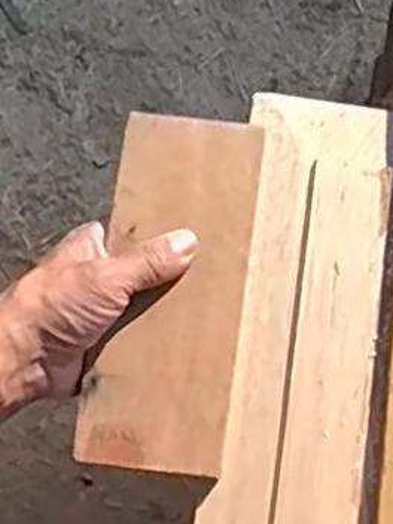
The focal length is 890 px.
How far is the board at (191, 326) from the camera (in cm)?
51.9
